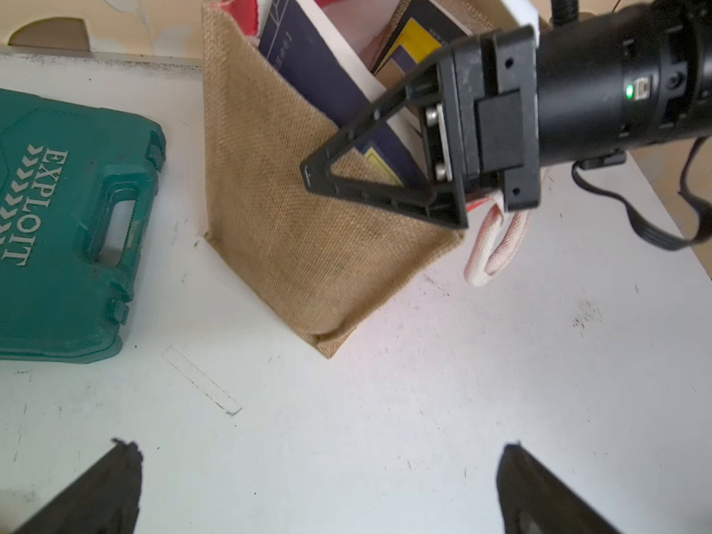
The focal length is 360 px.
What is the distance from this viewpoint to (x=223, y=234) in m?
0.35

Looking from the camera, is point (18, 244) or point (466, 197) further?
point (18, 244)

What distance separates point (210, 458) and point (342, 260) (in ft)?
0.69

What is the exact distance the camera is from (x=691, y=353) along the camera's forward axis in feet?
1.80

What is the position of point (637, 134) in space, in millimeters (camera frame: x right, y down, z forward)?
(120, -54, 168)

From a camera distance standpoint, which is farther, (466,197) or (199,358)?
(199,358)

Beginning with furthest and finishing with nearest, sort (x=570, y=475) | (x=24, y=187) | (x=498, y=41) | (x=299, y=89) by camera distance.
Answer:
(x=570, y=475)
(x=24, y=187)
(x=299, y=89)
(x=498, y=41)

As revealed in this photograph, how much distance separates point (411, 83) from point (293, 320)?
0.846ft

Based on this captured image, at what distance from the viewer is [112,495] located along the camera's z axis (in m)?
0.08

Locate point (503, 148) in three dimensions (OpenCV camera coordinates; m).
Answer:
(0.059, -0.046, 0.153)

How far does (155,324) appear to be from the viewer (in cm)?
34.0

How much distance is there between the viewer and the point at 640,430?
0.47m

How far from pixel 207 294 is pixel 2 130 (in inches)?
9.59

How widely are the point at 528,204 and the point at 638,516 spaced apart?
0.44 metres

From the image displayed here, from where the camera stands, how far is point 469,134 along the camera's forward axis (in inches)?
6.04

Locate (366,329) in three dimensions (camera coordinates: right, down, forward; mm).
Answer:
(9, 66, 409)

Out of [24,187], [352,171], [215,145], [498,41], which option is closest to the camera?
[498,41]

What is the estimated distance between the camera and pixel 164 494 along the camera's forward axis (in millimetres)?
289

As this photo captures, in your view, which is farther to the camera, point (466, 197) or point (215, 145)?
point (215, 145)

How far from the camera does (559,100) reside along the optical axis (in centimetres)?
16.1

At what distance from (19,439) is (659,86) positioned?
463 mm

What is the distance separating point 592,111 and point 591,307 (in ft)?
1.44

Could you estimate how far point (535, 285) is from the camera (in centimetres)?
51.4
